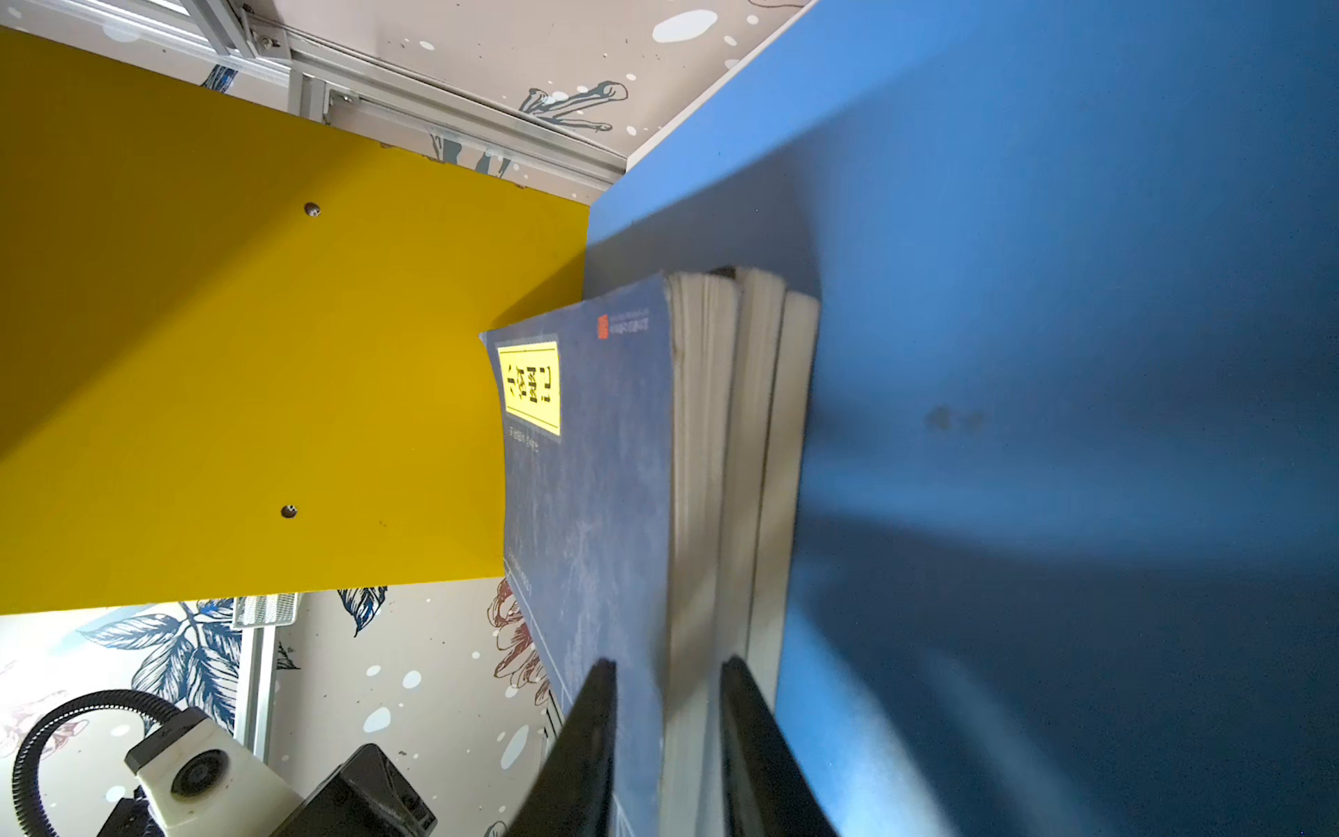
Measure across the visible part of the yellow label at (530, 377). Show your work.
Actual size ~ 3.0 cm
Opposite edges: (527, 344), (536, 424)
Size in the image = sqrt((536 - 527)**2 + (424 - 344)**2) = 81 px
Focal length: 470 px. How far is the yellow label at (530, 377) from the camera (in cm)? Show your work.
Depth = focal length * actual size / size in the image = 470 * 3.0 / 81 = 17.4 cm
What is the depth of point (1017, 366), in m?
0.071
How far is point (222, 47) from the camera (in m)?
0.449
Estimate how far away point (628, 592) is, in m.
0.107
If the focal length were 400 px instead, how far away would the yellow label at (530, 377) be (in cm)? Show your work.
Depth = focal length * actual size / size in the image = 400 * 3.0 / 81 = 14.8 cm
